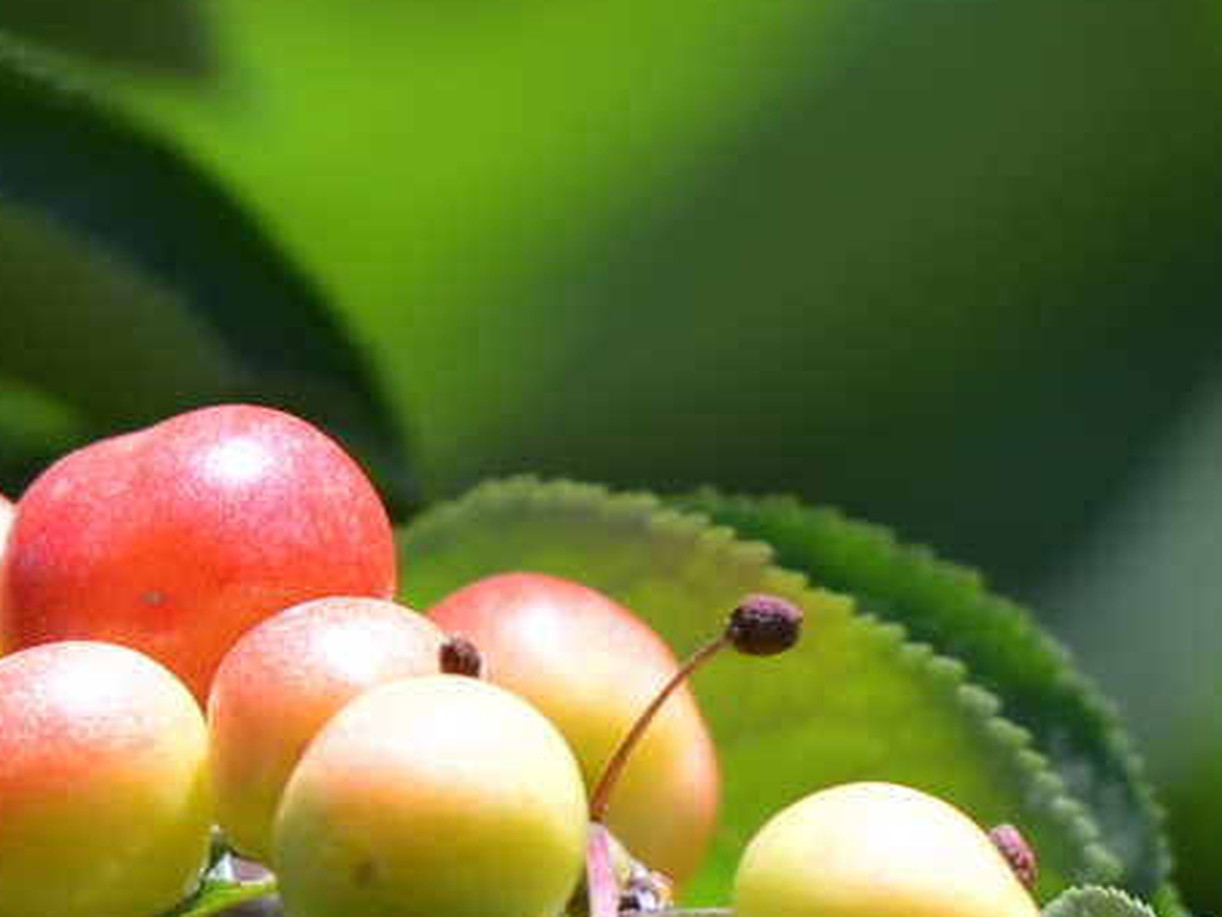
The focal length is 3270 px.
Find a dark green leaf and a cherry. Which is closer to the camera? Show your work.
Dark green leaf: pixel (769, 699), depth: about 17.2 cm
Cherry: pixel (190, 536), depth: about 15.0 cm
Depths: 15.0 < 17.2
Closer to the camera: cherry
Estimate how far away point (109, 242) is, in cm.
22.5
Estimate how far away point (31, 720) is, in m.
0.138
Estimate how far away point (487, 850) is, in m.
0.129
